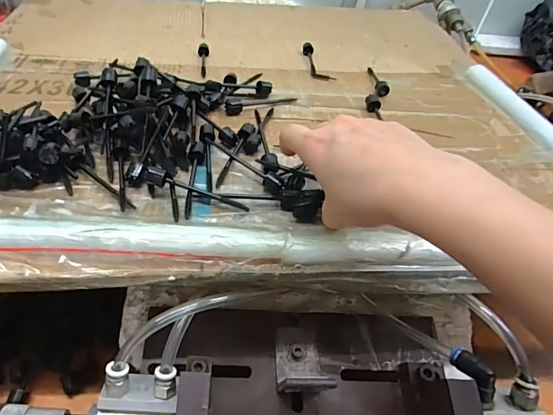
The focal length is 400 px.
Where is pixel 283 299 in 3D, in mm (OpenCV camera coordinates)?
(6, 84, 372)

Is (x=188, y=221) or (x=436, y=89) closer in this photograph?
(x=188, y=221)

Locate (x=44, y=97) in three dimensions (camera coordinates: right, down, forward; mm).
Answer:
(-248, -118, 405)

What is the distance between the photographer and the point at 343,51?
603 millimetres

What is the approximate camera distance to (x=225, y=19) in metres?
0.658

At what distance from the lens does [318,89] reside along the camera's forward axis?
0.496 m

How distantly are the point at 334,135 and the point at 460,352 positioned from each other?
0.179 metres

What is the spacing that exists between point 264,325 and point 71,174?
0.206 metres

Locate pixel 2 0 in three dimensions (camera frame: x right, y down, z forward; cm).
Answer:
(-55.1, -41.7, 75.4)

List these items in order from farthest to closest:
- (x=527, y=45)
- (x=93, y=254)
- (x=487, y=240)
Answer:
(x=527, y=45) → (x=93, y=254) → (x=487, y=240)

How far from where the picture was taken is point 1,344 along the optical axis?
0.342 metres

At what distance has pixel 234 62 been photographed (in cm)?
53.2

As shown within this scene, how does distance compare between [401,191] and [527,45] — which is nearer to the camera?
[401,191]

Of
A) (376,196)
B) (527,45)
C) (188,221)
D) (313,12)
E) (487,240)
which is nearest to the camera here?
(487,240)

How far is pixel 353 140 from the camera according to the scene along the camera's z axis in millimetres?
249

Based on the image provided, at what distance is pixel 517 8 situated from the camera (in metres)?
1.021

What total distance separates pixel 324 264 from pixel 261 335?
10.1 cm

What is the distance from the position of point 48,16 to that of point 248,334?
58.8cm

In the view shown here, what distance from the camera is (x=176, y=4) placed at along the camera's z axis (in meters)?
0.685

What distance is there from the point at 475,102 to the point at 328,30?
276mm

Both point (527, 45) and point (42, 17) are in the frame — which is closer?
point (42, 17)

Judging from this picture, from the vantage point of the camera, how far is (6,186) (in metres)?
0.301

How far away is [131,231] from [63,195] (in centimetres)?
8.3
